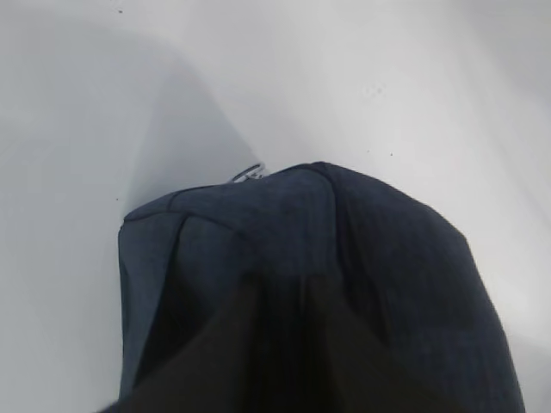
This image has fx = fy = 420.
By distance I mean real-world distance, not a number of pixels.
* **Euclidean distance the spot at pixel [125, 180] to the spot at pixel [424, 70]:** 0.267 metres
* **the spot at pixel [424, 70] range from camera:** 0.375 metres
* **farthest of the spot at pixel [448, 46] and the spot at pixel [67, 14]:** the spot at pixel [448, 46]
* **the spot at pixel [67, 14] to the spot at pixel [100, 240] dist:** 0.151 metres
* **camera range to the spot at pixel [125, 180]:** 0.285 metres
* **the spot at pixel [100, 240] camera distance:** 0.277 metres
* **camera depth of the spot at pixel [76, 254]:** 0.272 metres
